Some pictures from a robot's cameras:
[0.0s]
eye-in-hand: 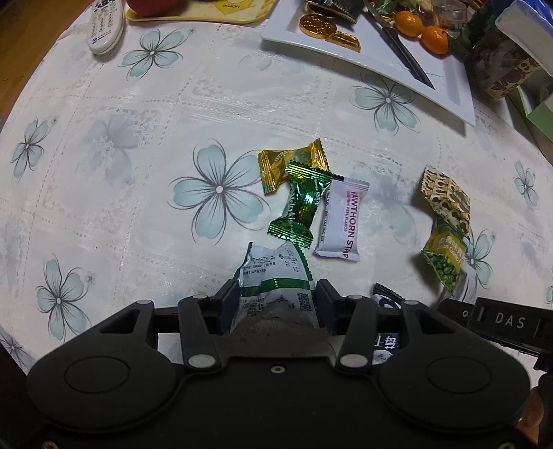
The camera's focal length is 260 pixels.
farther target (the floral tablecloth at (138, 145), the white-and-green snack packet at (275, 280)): The floral tablecloth
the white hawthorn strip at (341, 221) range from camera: 18.7 cm
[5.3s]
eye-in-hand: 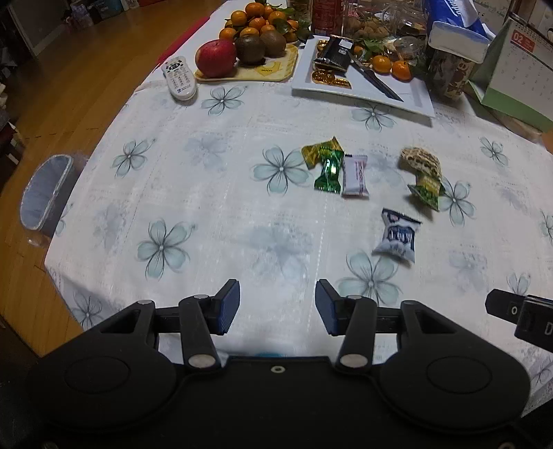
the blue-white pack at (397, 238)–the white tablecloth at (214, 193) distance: 23.2 cm
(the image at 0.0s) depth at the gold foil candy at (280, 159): 19.0 cm
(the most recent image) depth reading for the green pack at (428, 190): 28.5 cm
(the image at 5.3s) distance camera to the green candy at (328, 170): 31.5 cm
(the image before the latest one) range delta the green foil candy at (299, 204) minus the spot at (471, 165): -4.0 cm
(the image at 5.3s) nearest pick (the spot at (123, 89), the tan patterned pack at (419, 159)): The tan patterned pack at (419, 159)
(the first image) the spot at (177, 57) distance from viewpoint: 20.9 cm
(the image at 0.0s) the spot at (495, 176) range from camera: 23.0 cm
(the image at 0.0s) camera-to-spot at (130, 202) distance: 18.6 cm
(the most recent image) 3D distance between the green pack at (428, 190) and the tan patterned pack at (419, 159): 5.2 cm
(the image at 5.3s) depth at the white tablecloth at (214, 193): 32.8 cm
